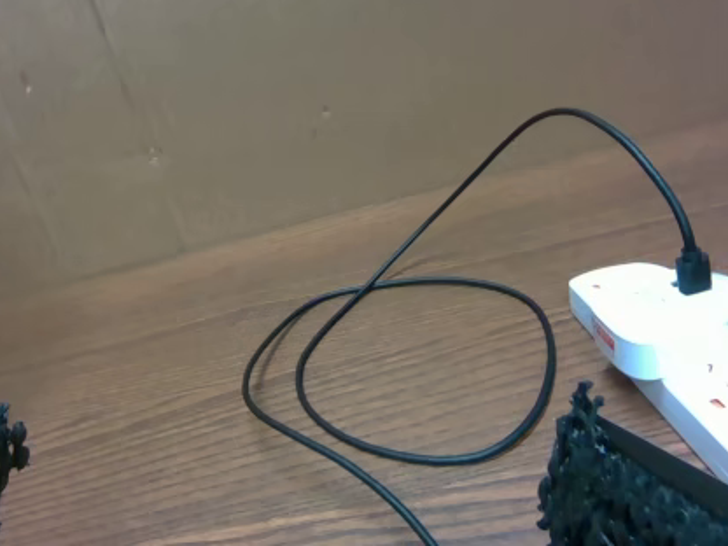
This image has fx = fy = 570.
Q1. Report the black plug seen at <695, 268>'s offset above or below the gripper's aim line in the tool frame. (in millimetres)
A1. Down: 79 mm.

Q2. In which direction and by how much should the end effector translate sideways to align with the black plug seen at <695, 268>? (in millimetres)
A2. Right: 227 mm.

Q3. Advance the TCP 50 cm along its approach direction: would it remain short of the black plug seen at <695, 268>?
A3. No.

